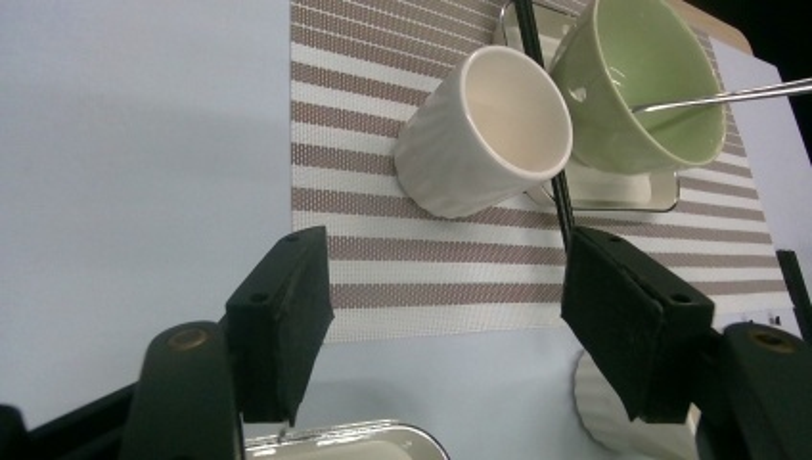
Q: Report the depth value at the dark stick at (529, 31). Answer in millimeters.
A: 268
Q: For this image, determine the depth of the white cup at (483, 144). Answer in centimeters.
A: 16.2
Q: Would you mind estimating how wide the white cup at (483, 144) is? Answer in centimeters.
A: 5.7
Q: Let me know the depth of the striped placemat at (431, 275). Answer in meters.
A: 0.216
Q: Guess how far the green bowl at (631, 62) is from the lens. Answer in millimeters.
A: 292
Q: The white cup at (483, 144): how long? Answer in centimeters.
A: 8.5
